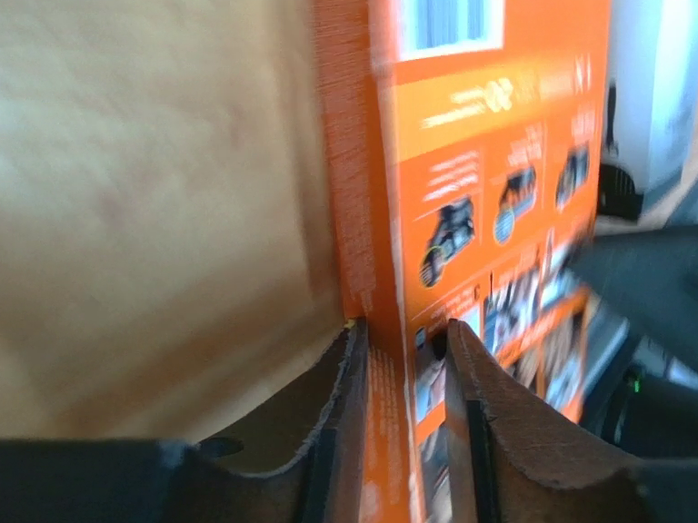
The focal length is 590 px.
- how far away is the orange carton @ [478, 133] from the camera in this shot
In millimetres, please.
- Approx. 135 mm
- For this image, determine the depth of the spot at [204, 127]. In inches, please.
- Approx. 4.5 in
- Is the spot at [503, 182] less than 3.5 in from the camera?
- No
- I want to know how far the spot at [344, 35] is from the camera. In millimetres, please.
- Approx. 117 mm
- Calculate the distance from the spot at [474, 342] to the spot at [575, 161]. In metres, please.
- Approx. 0.083 m
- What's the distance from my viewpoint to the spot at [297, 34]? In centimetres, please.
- Approx. 12.4 cm
